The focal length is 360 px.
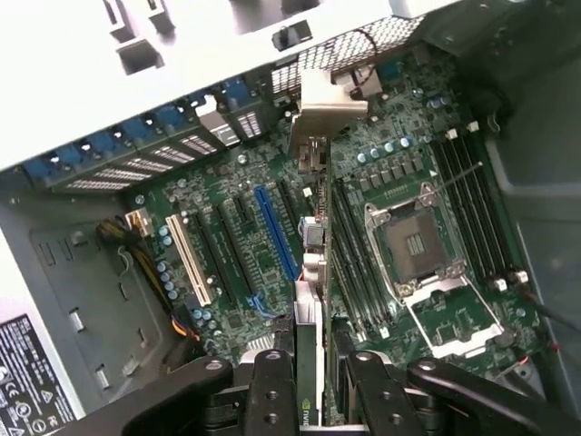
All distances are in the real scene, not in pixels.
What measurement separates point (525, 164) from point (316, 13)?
0.221 m

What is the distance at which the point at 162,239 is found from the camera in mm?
321

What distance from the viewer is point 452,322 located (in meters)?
0.336

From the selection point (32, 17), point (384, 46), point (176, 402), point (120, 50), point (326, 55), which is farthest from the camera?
point (32, 17)

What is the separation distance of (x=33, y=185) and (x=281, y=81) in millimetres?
173

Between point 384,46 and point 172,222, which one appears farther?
point 172,222

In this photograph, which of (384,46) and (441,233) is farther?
(441,233)

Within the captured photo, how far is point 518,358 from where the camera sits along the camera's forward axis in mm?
340

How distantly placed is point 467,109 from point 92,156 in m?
0.309

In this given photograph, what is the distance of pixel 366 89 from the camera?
0.293m

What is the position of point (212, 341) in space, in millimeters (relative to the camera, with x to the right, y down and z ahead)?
(-72, 111, 332)

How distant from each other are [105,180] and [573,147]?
1.057 feet

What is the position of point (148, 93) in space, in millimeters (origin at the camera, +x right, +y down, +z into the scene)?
(-69, -63, 172)

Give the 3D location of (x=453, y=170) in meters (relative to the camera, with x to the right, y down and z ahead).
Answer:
(0.149, -0.047, 0.324)

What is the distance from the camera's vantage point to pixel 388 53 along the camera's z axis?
0.948ft

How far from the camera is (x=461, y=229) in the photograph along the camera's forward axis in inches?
12.93

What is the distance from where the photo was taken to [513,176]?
0.311 metres

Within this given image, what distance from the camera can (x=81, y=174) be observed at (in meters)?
0.220

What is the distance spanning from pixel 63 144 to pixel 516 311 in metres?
0.386

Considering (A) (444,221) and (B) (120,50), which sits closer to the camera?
(B) (120,50)

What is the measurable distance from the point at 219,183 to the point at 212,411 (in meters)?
0.249

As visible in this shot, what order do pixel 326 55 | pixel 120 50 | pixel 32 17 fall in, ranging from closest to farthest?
pixel 326 55
pixel 120 50
pixel 32 17

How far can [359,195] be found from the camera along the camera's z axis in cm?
32.7
